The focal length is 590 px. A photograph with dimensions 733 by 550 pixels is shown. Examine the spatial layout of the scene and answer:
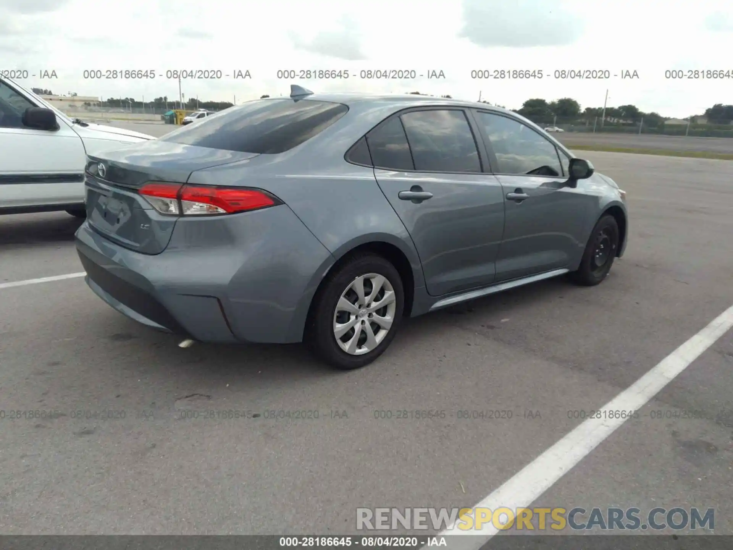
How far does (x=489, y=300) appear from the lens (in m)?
5.02

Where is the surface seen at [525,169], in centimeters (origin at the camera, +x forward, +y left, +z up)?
(450, -121, 81)

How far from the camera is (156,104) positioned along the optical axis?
211 ft

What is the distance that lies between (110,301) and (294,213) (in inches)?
47.9

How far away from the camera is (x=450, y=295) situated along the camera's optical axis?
13.3ft

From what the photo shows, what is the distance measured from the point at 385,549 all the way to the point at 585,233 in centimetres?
368

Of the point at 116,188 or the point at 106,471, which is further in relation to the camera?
the point at 116,188

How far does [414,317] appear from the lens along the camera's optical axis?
450 cm

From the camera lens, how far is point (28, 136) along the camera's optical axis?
5902 millimetres

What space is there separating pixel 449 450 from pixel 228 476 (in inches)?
40.7

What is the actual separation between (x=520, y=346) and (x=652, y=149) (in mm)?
31547

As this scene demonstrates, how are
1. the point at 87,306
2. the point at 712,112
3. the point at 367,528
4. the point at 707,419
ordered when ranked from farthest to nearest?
1. the point at 712,112
2. the point at 87,306
3. the point at 707,419
4. the point at 367,528

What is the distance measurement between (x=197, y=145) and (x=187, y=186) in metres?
0.66

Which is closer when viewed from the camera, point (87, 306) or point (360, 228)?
point (360, 228)

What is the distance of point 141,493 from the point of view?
2428 millimetres

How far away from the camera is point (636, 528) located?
2383 millimetres

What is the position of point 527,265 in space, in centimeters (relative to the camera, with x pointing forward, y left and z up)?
(459, -125, 7)

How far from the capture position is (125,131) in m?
6.94

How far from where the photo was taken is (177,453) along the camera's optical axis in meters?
2.71

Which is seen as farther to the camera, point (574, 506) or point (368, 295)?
point (368, 295)

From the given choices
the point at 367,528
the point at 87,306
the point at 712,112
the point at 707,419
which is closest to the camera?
the point at 367,528

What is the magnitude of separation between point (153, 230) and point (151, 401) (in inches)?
35.6

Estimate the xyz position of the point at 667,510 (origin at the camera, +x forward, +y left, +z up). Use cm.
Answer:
(248, -127, -99)
